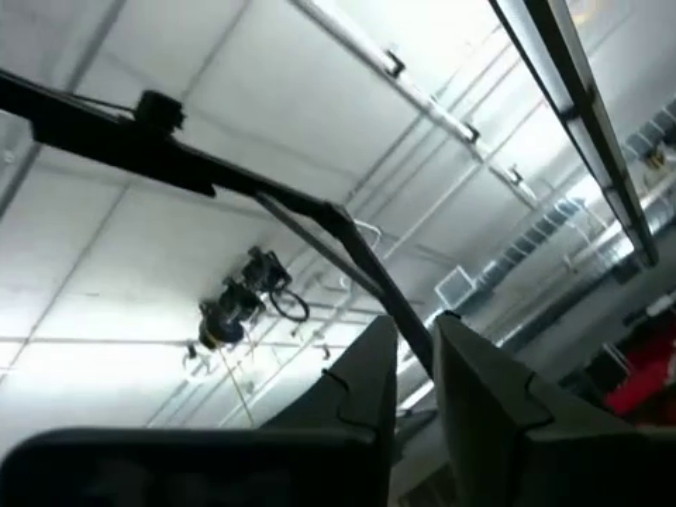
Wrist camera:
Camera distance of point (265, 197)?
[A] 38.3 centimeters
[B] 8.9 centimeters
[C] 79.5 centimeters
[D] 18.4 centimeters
C
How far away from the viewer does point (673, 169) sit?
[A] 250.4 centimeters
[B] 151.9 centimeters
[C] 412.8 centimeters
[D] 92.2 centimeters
C
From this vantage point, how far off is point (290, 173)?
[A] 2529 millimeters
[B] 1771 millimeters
A
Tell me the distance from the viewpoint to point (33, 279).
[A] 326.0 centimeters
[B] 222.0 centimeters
B
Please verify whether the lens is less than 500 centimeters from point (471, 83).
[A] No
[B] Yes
B
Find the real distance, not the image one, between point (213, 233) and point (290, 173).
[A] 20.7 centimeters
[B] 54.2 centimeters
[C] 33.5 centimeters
B
